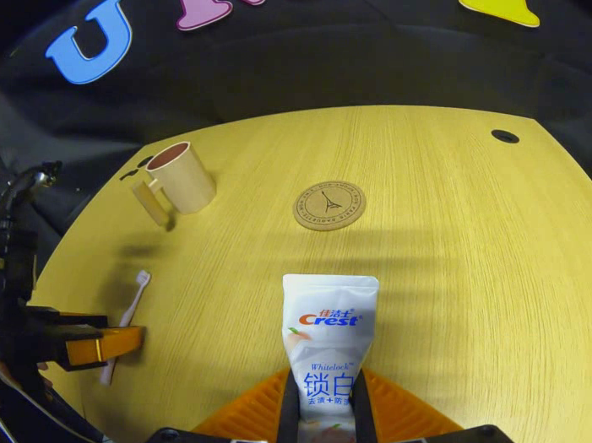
To set a cup down as far from the toothbrush @ x=143, y=274 as possible, which side of the image should it go on, right or left? Return JSON.
Answer: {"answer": "right"}
Suppose you trimmed away the right half of the picture. Would most of the cup @ x=176, y=170 remain? Return JSON.
Answer: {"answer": "yes"}
Claim one: the toothbrush @ x=143, y=274 sits left of the white toothpaste tube @ x=327, y=331. Claim two: the toothbrush @ x=143, y=274 sits right of the white toothpaste tube @ x=327, y=331. Which claim is false, the second claim or the first claim? Return JSON.
Answer: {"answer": "the second claim"}
A rope from the camera is just long enough to reach the cup @ x=176, y=170. Would it reach the white toothpaste tube @ x=327, y=331 too? Return JSON.
Answer: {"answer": "yes"}
Compared with the cup @ x=176, y=170, does the toothbrush @ x=143, y=274 have more room between it and the photo's bottom edge? Return JSON.
Answer: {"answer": "no"}
